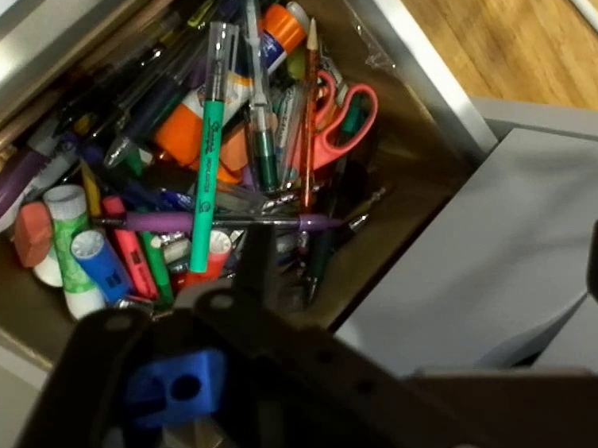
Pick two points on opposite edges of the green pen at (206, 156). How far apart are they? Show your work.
Physical size ~ 13.1 cm
Edges: (191, 271), (224, 23)
Size in the image = sqrt((224 - 191)**2 + (271 - 23)**2) = 250 px
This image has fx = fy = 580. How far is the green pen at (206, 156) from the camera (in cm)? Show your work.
Distance = focal length * physical size / size in the image = 580 * 13.1 / 250 = 30.4 cm
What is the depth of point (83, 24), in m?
0.35
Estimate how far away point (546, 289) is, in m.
0.23
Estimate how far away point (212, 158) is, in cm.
30.3
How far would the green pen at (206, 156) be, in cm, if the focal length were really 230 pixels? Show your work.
Distance = focal length * physical size / size in the image = 230 * 13.1 / 250 = 12.1 cm
